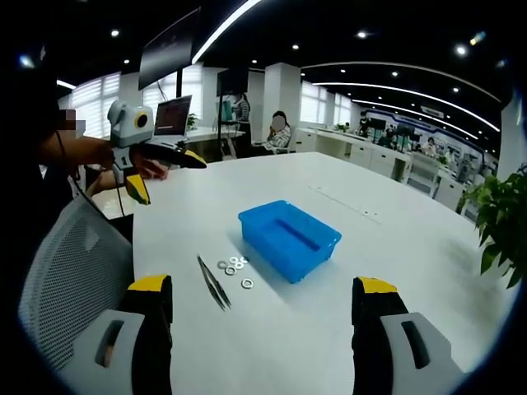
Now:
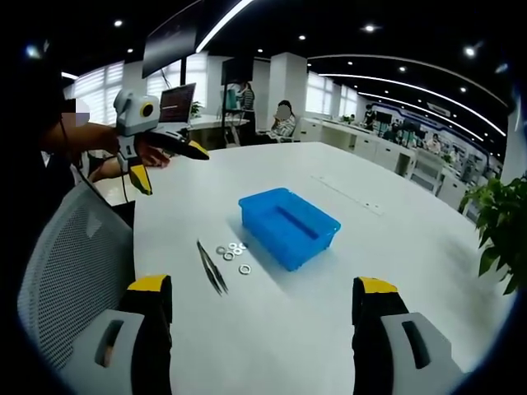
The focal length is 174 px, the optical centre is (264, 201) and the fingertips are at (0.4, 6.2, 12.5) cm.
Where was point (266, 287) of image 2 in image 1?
[269, 300]
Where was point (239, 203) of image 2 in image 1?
[238, 217]
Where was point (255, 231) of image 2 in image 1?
[256, 244]
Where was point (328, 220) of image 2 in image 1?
[329, 230]
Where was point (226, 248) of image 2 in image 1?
[227, 263]
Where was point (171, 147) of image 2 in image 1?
[167, 158]
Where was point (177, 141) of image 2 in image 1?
[173, 151]
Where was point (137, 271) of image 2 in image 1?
[137, 275]
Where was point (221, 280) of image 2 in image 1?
[224, 295]
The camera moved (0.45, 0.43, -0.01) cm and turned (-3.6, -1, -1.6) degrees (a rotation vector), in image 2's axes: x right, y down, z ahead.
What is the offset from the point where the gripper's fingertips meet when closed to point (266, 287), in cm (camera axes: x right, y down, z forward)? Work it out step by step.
In image 1: (269, 300)
Lens distortion: too large to triangulate
Estimated depth: about 23.6 cm
Right of the camera: about 0.2 cm
Down from the camera: about 12.9 cm
Offset = (right, down, depth) - fingertips = (0.2, 12.9, 23.6) - (0.4, 6.2, 12.5) = (-0.2, 6.7, 11.1) cm
Between the fingers? no
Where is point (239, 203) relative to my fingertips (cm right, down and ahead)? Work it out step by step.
In image 1: (238, 217)
Lens distortion: small
Without the rotation = (238, 217) rotated by (3.6, 1, 1.6) degrees = (241, 205)
Parallax in x = 241 - 239 = 2 px, too small to triangulate
Estimated depth: about 33.3 cm
Right of the camera: about -4.9 cm
Down from the camera: about 0.5 cm
Offset = (right, down, depth) - fingertips = (-4.9, 0.5, 33.3) - (0.4, 6.2, 12.5) = (-5.3, -5.7, 20.8) cm
Between the fingers? no
